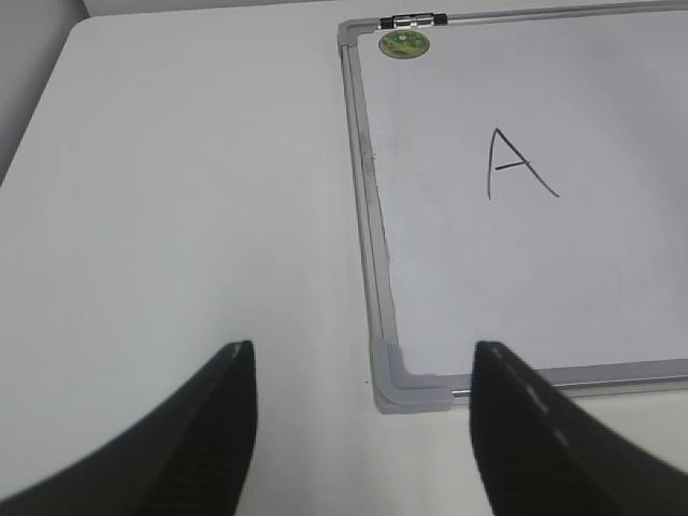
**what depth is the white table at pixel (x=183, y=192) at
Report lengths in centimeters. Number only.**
46.8

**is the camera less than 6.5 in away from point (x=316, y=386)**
no

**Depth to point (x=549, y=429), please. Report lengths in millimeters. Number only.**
81

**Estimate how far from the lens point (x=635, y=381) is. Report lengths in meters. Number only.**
0.347

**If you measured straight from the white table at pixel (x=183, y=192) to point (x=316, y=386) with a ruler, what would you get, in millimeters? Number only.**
218

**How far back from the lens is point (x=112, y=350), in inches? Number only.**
14.8

